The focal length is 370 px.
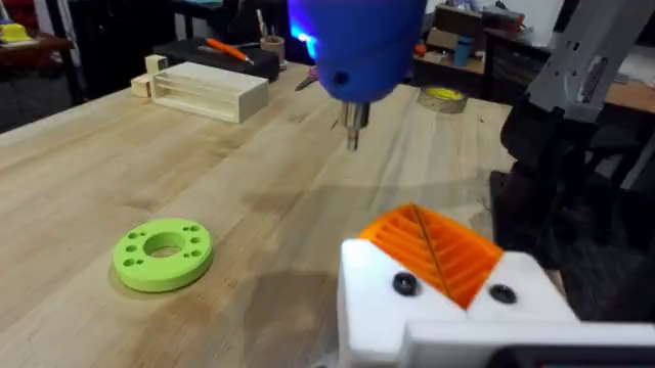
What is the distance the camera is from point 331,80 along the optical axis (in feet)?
0.437

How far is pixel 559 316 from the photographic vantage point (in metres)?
0.111

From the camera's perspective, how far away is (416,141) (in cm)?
66.7

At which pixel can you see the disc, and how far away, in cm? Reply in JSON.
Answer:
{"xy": [162, 251], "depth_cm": 37.4}

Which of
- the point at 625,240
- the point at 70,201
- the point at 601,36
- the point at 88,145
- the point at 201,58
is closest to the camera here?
the point at 601,36

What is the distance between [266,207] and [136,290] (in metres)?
0.173

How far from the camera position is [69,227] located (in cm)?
39.7

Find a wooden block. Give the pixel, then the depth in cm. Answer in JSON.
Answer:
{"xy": [210, 90], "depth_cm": 66.4}

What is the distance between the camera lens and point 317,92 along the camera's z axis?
83.4cm

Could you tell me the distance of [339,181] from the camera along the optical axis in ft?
1.733

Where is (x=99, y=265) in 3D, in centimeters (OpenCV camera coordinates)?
(-21.6, 7.4, 35.7)

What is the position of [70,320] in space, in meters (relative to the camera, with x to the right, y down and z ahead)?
(-0.209, 0.109, 0.305)

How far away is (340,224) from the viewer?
44.6 centimetres

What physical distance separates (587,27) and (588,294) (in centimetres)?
142.7

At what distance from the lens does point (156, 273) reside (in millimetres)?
330

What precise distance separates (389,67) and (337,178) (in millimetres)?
411

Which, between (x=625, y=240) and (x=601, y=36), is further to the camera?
(x=625, y=240)

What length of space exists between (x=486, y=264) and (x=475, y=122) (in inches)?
27.77

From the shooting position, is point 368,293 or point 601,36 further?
point 601,36
